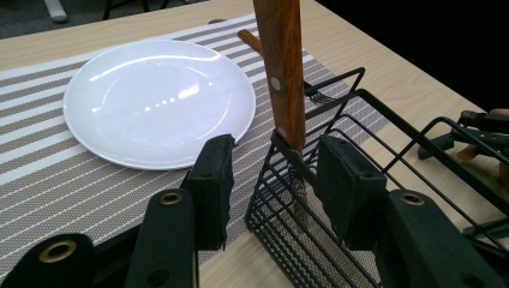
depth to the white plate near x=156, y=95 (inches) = 11.9
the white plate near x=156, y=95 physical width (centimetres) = 19.6
